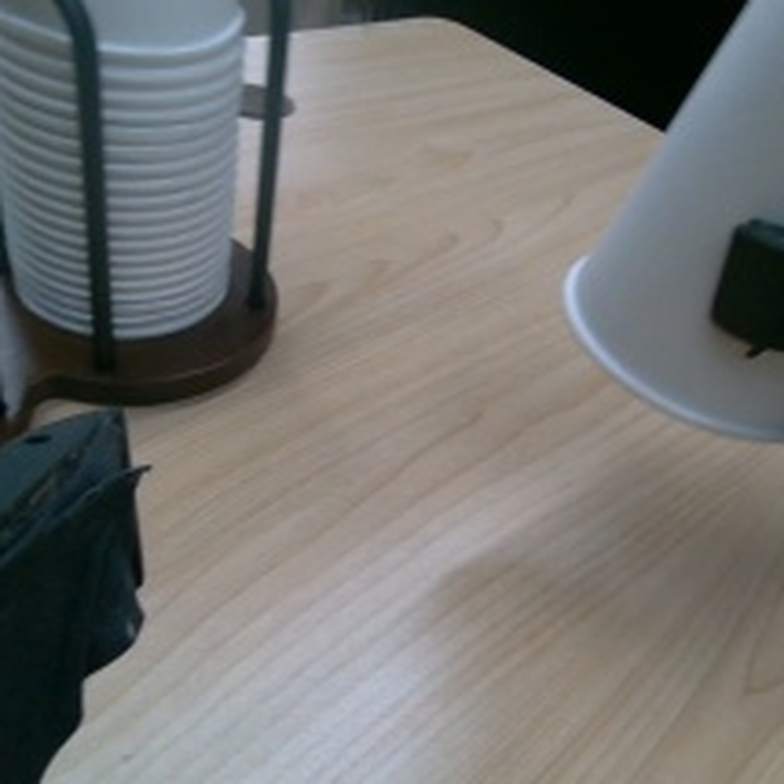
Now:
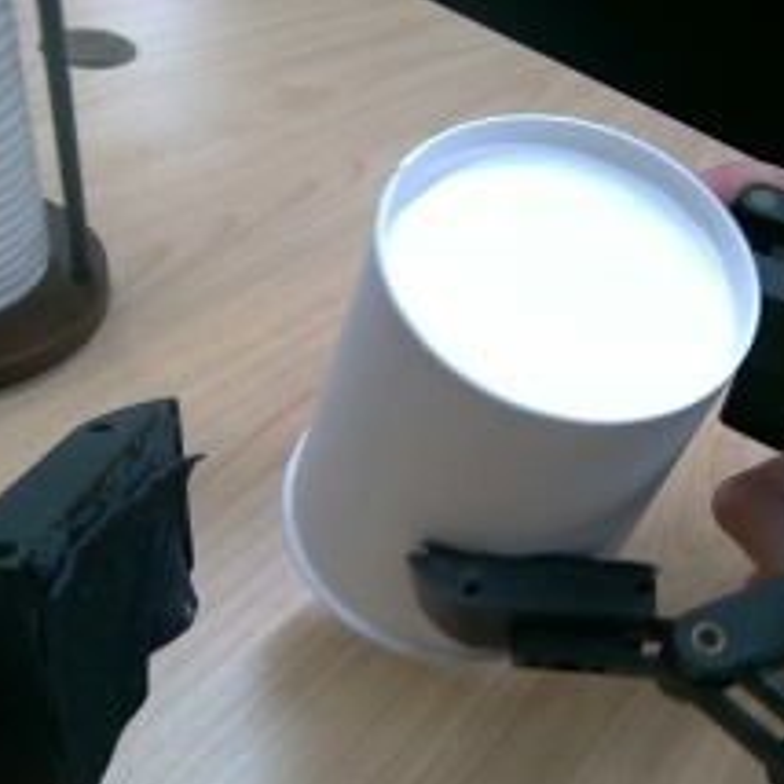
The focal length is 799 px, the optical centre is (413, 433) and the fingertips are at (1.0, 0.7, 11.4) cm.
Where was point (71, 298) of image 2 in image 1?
[246, 322]
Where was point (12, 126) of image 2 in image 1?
[227, 164]
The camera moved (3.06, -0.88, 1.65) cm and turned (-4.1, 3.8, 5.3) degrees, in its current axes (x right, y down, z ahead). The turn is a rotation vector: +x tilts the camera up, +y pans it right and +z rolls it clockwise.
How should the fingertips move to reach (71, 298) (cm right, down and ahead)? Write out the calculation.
Match in image 1: (246, 322)
Lens distortion: small
Without the rotation = (246, 322) rotated by (4.1, -3.8, -5.3) degrees = (175, 280)
Disparity in x = 175 - 71 = 104 px
Pixels from centre = 175 - 413 = -238 px
Depth = (focal length * move right - pixels from centre * move ahead) / disparity = (799 * 3.06 - (-238) * 1.65) / 104 = (2444.94 - (-392.7)) / 104 = 2837.64 / 104 = 27.3 cm
Right of the camera = (x - centre x) * depth / focal length = (71 - 413) * 27.3 / 799 = -11.7 cm
Down from the camera = (y - centre y) * depth / focal length = (298 - 433) * 27.3 / 799 = -4.6 cm
Offset = (right, down, depth) - fingertips = (-11.7, -4.6, 27.3) - (1.0, 0.7, 11.4) = (-12.7, -5.3, 15.9) cm
Would the fingertips close on that exact spot? no
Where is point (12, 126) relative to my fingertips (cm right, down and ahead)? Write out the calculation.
Match in image 1: (227, 164)
Lens distortion: small
Without the rotation = (227, 164) rotated by (4.1, -3.8, -5.3) degrees = (136, 115)
Disparity in x = 136 - 12 = 124 px
Pixels from centre = 136 - 413 = -277 px
Depth = (focal length * move right - pixels from centre * move ahead) / disparity = (799 * 3.06 - (-277) * 1.65) / 124 = (2444.94 - (-457.05)) / 124 = 2901.99 / 124 = 23.4 cm
Right of the camera ≈ -11.9 cm
Down from the camera ≈ -9.1 cm
Offset = (right, down, depth) - fingertips = (-11.9, -9.1, 23.4) - (1.0, 0.7, 11.4) = (-12.9, -9.8, 12.0) cm
Would the fingertips close on that exact spot? no
